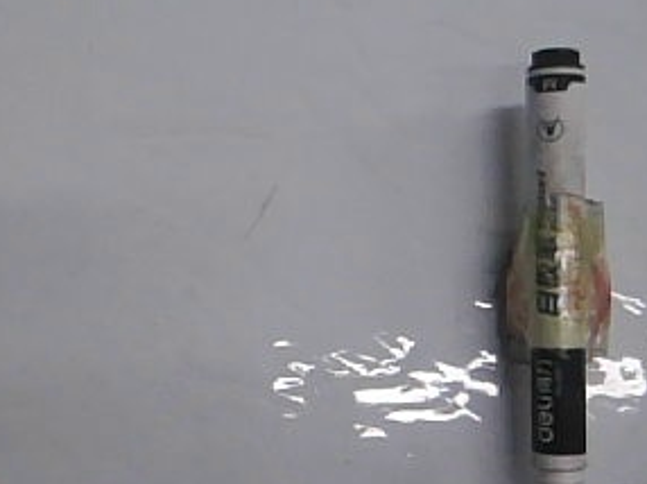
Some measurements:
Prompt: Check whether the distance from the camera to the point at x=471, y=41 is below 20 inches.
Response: Yes

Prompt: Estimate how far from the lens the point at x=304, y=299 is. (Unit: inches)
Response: 12.3 inches

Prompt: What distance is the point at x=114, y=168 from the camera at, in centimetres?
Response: 30.9 centimetres

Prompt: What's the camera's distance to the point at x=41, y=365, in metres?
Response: 0.303 metres

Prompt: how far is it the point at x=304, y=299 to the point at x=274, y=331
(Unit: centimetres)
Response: 1.2 centimetres

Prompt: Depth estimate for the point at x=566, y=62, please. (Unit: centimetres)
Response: 29.5 centimetres

